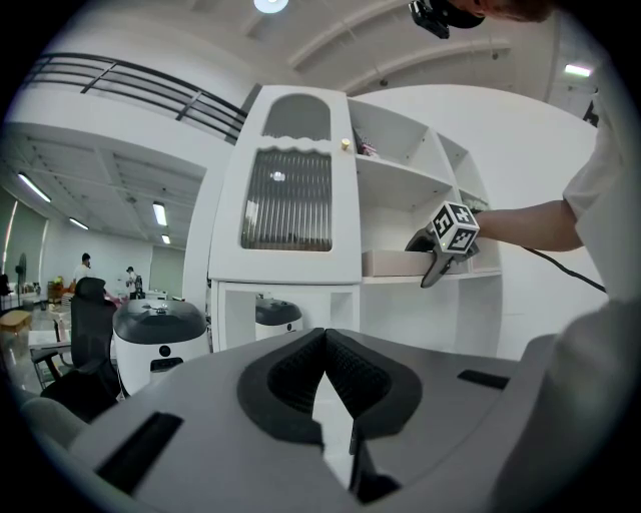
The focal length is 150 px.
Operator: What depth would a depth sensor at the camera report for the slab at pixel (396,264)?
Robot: roughly 12.6 inches
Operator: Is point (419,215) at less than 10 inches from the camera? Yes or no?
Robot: no
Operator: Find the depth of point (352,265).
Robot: roughly 11.5 inches
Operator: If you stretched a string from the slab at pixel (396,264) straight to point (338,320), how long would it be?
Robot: roughly 8.5 inches
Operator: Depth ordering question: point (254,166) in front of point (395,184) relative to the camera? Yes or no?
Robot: yes
